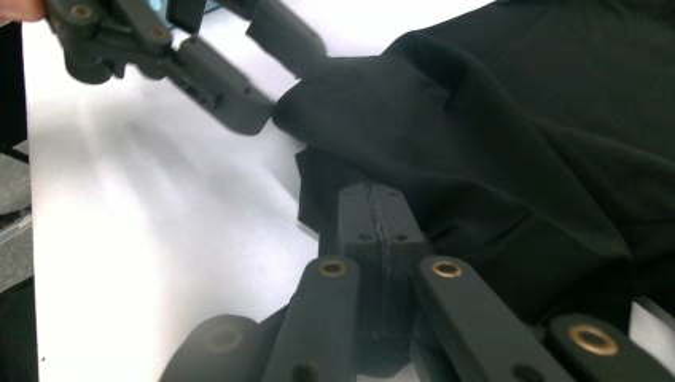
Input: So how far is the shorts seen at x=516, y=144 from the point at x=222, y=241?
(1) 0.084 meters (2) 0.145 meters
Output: 2
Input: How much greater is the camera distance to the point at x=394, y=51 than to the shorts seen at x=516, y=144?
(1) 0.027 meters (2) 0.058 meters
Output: 2
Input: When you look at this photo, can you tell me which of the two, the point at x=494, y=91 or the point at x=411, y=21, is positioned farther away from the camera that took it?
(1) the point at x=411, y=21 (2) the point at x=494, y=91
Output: 1
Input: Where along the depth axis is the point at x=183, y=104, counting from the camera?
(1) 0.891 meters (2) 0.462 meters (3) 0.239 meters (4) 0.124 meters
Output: 3
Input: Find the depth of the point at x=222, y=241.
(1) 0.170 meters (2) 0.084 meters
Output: 1
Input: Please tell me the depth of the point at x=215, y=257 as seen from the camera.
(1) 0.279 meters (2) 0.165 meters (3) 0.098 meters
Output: 2
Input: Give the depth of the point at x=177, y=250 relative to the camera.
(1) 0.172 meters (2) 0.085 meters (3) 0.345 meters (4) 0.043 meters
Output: 1
